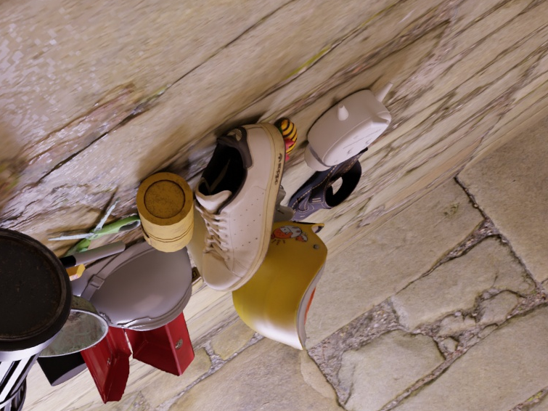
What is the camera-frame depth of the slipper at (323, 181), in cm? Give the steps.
Edges: (292, 220), (366, 148)
Real span across the line of sight ≈ 20.5 cm
Span in the image = √((366 − 292)² + (220 − 148)²) = 103 px
Focal length ≈ 670 px
Distance = focal length × real span ÷ span in the image = 670 × 20.5 ÷ 103 = 133.3 cm
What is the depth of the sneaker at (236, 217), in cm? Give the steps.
Edges: (251, 123), (222, 291)
Real span across the line of sight ≈ 22.0 cm
Span in the image = √((251 − 222)² + (291 − 123)²) = 170 px
Distance = focal length × real span ÷ span in the image = 670 × 22.0 ÷ 170 = 86.7 cm
